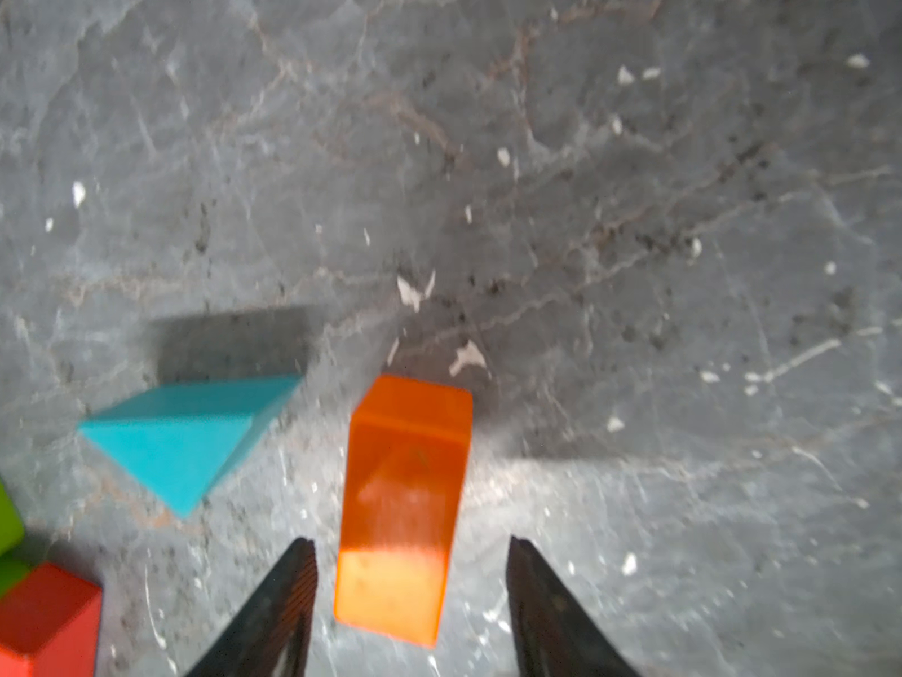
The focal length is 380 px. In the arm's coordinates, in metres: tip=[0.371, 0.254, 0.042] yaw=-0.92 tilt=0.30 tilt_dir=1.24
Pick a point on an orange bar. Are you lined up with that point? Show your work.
Orange bar: pixel (405, 467)
Spot straight below the gripper: (422, 556)
Gap right in the image ≈ -0.004 m
Gap up in the image ≈ 0.023 m
Image right, in the arm's axes = (cos(yaw), sin(yaw)) = (cos(-0.92), sin(-0.92)) = (0.606, -0.796)
Image up, in the arm's axes = (-sin(yaw), cos(yaw)) = (0.796, 0.606)
Move = gap right × image right + gap up × image up = -0.004 × (0.606, -0.796) + 0.023 × (0.796, 0.606) = (0.016, 0.017) m
New position = tip + move = (0.371, 0.254) + (0.016, 0.017) = (0.387, 0.271) m
Distance to move = √(0.016² + 0.017²) = 0.023 m
Lined up (within 0.02 m)? 0.023 ≥ 0.02, so no
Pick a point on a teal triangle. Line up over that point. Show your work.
Teal triangle: pixel (187, 433)
Spot straight below the gripper: (422, 556)
Gap right in the image ≈ -0.061 m
Gap up in the image ≈ 0.027 m
Image right, in the arm's axes = (cos(yaw), sin(yaw)) = (cos(-0.92), sin(-0.92)) = (0.606, -0.796)
Image up, in the arm's axes = (-sin(yaw), cos(yaw)) = (0.796, 0.606)
Move = gap right × image right + gap up × image up = -0.061 × (0.606, -0.796) + 0.027 × (0.796, 0.606) = (-0.015, 0.065) m
New position = tip + move = (0.371, 0.254) + (-0.015, 0.065) = (0.356, 0.319) m
Distance to move = √((-0.015)² + 0.065²) = 0.067 m
Lined up before moving (within 0.02 m)? 0.067 ≥ 0.02, so no
